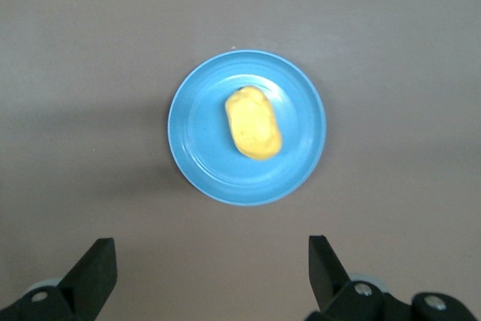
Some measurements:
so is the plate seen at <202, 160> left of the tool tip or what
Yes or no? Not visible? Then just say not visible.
yes
